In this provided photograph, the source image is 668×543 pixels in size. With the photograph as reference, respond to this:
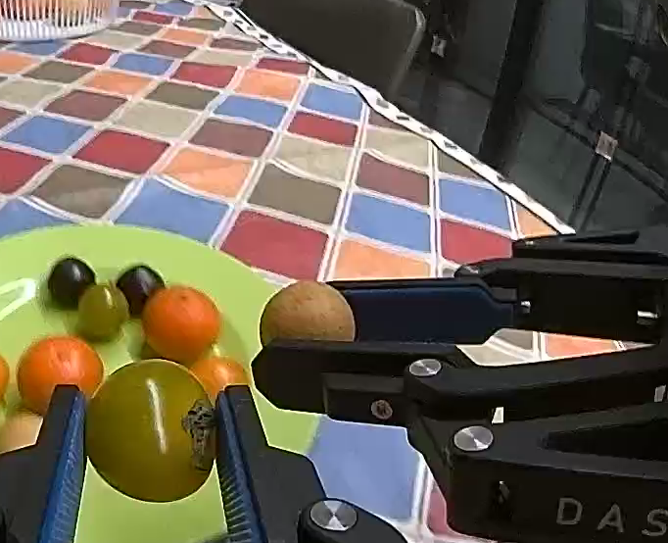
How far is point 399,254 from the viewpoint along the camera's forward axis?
439 mm

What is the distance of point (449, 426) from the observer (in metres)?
0.114

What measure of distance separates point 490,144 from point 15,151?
1.403 metres

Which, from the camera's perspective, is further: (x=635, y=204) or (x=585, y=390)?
(x=635, y=204)

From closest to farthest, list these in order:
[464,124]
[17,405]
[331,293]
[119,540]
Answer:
1. [331,293]
2. [119,540]
3. [17,405]
4. [464,124]

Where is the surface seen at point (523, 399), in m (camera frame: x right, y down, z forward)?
(0.038, 0.024, 0.111)

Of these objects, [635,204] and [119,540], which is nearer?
[119,540]

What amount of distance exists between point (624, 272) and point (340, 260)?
277mm

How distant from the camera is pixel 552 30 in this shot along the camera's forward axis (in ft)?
4.514

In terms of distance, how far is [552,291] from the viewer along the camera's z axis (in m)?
0.161

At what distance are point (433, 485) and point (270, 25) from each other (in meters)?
0.757

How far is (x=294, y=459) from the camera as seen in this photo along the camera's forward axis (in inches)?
3.90

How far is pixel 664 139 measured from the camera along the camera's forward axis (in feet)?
3.980

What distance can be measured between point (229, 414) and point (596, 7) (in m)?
1.470

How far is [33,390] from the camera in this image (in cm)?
23.2

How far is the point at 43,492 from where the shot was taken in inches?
3.11

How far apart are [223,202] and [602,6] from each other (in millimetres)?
1227

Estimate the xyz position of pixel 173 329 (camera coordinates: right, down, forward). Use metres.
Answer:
(-0.077, 0.029, 0.283)

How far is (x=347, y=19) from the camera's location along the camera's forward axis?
0.764 metres

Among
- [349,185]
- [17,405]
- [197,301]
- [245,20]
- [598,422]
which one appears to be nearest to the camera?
[598,422]

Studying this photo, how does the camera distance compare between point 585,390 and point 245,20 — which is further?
point 245,20

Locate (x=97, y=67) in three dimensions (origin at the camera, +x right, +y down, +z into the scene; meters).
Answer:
(-0.264, -0.239, 0.628)

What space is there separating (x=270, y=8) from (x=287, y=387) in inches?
33.00
